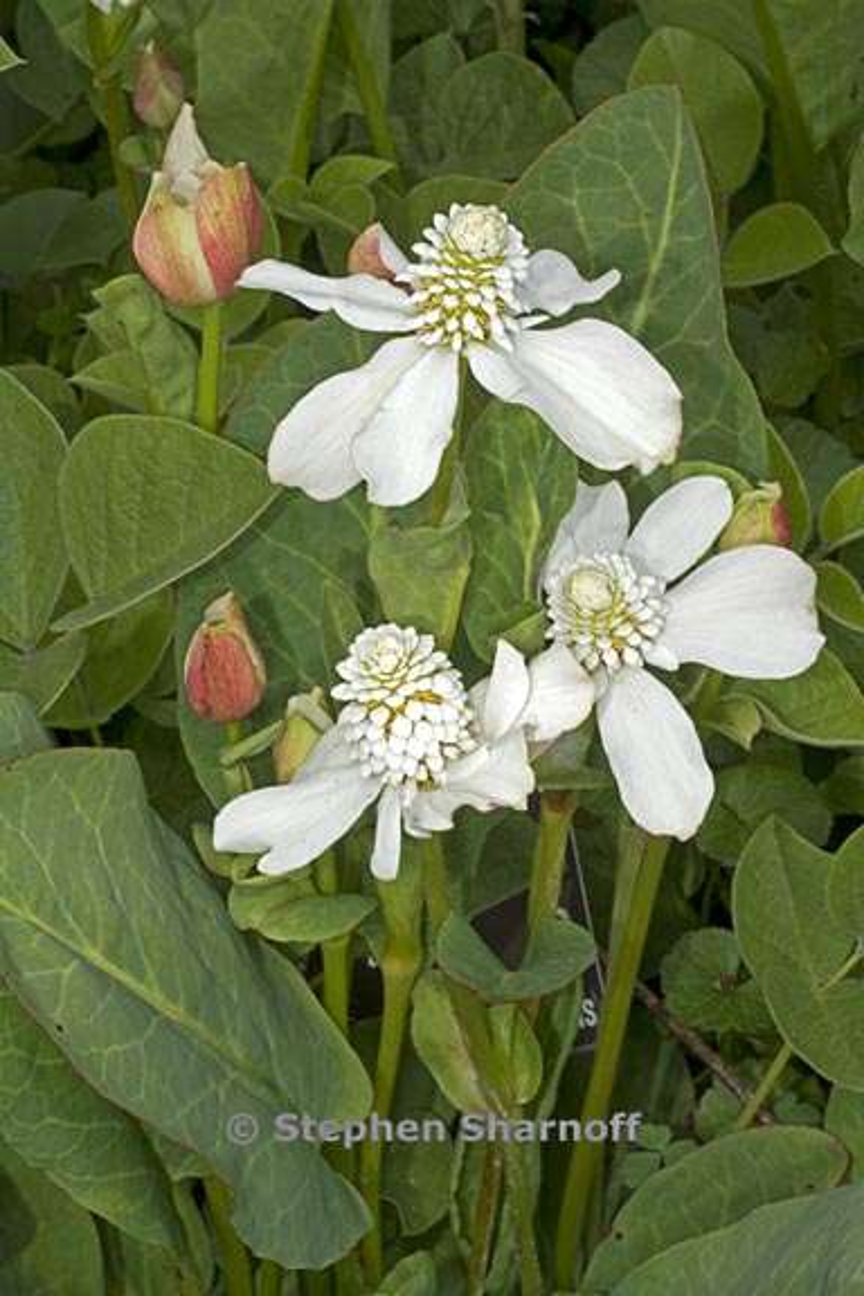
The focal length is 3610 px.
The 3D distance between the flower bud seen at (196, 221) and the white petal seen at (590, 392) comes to 5cm.
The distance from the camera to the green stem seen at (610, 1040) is 38cm.
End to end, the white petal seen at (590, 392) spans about 2cm.
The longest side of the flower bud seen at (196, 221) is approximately 2cm.
